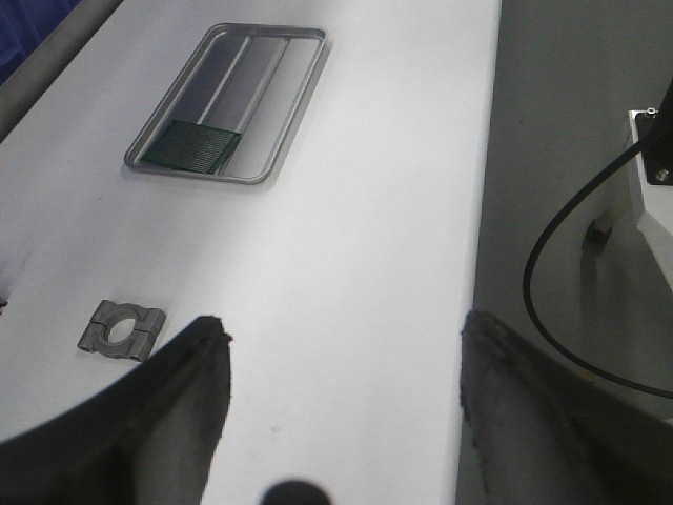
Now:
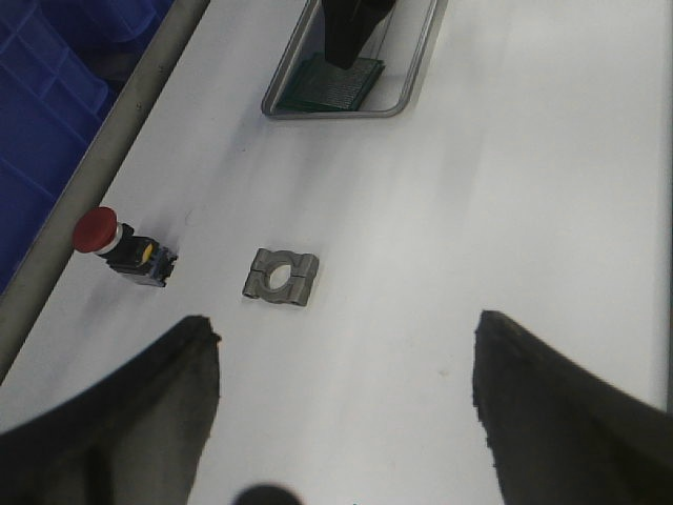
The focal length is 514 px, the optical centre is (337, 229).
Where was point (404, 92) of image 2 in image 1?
[267, 163]
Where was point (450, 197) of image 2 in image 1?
[298, 264]
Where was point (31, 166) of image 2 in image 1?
out of view
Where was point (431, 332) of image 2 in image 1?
[268, 390]
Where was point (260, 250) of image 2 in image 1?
[103, 302]
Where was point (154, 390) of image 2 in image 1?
on the gripper
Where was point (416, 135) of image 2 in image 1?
[274, 204]
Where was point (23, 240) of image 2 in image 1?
out of view
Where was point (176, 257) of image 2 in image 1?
[5, 303]
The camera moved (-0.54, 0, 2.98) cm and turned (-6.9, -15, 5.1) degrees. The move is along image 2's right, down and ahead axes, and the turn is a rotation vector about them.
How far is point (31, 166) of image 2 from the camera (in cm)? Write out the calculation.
Same point in image 1: out of view, so can't triangulate
Depth ≈ 47.0 cm
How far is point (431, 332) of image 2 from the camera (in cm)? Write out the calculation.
Same point in image 1: (268, 390)
Lens distortion: small
Without the rotation = (268, 390) rotated by (6.9, 15, -5.1) degrees = (415, 324)
Disparity in x = 415 − 431 = -16 px
Pixels from centre = 415 − 337 = 78 px
Depth = (focal length × move right − pixels from centre × move ahead) ÷ disparity = (514 × (-0.54) − 78 × 2.98) ÷ (-16) = (-277.56 − 232.44) ÷ (-16) = -510 ÷ (-16) = 31.9 cm
